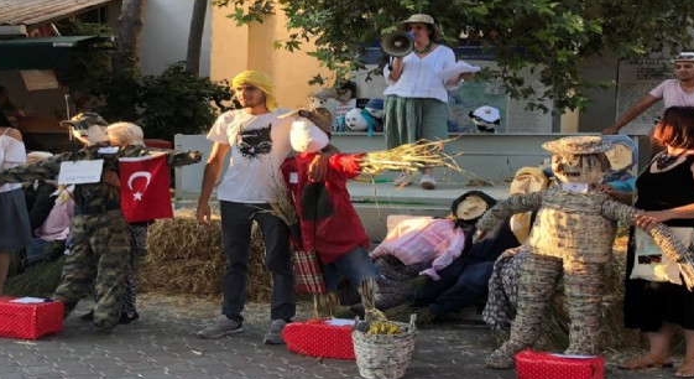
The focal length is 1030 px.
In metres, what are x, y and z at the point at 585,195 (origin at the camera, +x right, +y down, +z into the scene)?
(1.33, 0.03, 5.78)

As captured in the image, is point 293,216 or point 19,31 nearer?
point 293,216

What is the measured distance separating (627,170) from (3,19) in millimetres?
10038

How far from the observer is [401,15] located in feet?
34.9

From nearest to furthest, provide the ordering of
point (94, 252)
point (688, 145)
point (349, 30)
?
point (688, 145) → point (94, 252) → point (349, 30)

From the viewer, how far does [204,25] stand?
16.7 meters

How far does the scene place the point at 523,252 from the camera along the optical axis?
241 inches

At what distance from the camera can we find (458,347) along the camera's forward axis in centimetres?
664

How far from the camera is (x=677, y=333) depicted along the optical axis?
6.38 m

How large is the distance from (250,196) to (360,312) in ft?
4.23

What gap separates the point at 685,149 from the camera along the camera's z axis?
578 cm

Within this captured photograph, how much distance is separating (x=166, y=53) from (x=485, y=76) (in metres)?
7.72

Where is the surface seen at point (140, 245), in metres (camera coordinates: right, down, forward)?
(-1.47, 0.40, 7.34)

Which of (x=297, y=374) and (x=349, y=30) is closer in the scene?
(x=297, y=374)

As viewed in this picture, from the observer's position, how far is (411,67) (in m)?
9.15

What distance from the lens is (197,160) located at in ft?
22.1

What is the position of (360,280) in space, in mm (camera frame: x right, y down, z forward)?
(84, 560, 6364)

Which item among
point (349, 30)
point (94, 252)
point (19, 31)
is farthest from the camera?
point (19, 31)

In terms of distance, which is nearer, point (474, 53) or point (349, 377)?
point (349, 377)

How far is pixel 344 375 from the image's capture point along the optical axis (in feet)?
19.3

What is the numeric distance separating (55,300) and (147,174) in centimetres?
106

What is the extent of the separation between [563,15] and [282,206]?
4.77 metres

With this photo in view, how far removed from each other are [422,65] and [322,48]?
215 centimetres
